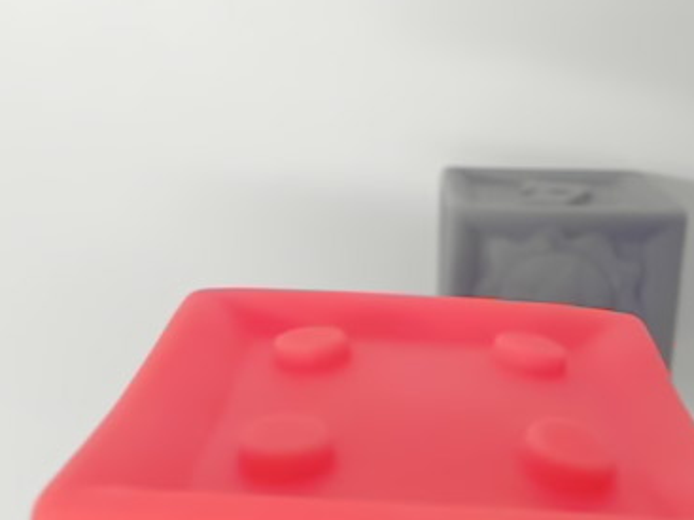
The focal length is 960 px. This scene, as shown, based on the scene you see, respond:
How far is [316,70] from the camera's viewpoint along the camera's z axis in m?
0.260

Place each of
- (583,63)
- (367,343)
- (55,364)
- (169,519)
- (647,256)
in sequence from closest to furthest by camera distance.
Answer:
(169,519)
(367,343)
(647,256)
(583,63)
(55,364)

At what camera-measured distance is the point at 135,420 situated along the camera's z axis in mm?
79

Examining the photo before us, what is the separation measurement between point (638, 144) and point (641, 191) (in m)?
0.022

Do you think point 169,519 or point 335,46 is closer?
point 169,519

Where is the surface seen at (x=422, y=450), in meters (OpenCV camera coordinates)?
(0.006, 0.015, 0.077)

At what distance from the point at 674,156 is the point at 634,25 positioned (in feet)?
0.120

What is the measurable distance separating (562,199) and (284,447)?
0.169m

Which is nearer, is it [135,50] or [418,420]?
[418,420]

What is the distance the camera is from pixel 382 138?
26.3 centimetres

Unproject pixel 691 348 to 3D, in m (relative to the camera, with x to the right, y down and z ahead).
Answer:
(0.099, 0.026, 0.269)

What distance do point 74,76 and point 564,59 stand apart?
0.429ft

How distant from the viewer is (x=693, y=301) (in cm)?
26.6

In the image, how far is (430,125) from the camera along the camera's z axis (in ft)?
0.855

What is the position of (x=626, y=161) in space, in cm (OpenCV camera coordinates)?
(7.6, -2.7, 25.8)

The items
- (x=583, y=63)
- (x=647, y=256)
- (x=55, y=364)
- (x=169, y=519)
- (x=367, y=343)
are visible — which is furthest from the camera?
(x=55, y=364)

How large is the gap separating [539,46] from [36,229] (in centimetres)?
14.8

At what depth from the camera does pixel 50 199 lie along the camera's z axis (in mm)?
275

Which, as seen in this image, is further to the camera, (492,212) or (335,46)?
(335,46)

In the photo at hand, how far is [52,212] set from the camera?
27.5 centimetres

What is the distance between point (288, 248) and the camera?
0.273 metres

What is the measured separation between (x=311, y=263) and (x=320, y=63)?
0.182 feet

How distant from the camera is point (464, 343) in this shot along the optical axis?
0.099m
